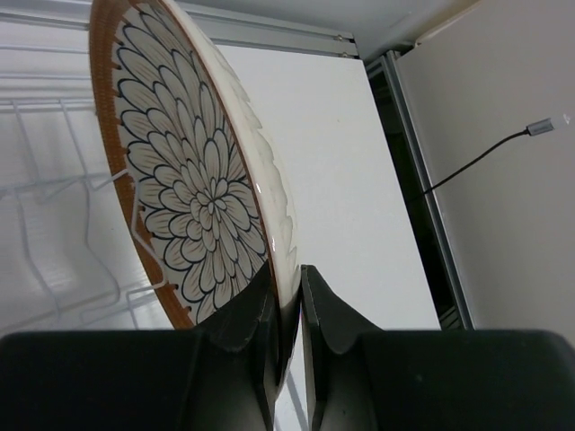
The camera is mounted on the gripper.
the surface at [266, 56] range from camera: 44.2 cm
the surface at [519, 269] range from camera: 66.7 cm
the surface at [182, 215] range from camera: 21.5 cm
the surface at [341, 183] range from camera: 48.4 cm
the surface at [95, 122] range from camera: 30.4 cm
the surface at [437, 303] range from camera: 78.3 cm
